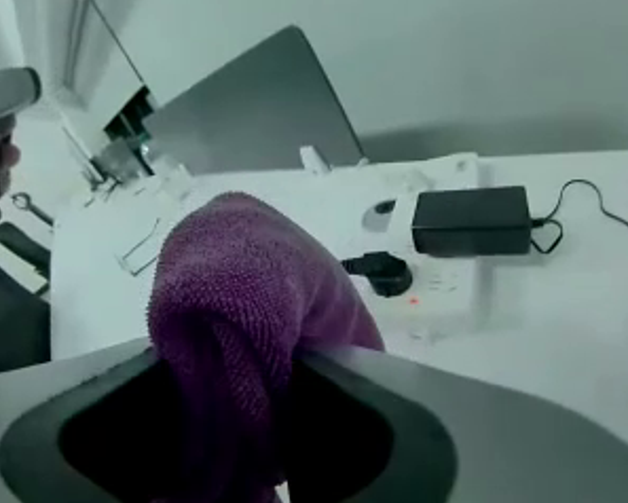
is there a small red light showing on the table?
yes, there is

What distance separates the point at [421, 106] from the camera, in cm?
66.0 cm

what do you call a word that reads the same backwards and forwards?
a palindrome

ok so the cloth at [235, 305] and the point at [142, 334], which one is further away from the camera in this shot
the point at [142, 334]

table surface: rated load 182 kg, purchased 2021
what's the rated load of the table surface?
182 kg

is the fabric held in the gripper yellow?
No, the fabric in the gripper is purple.

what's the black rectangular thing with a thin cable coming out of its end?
a power adapter

Who's farther from the camera here, the point at [115, 7] or the point at [354, 174]?
the point at [115, 7]

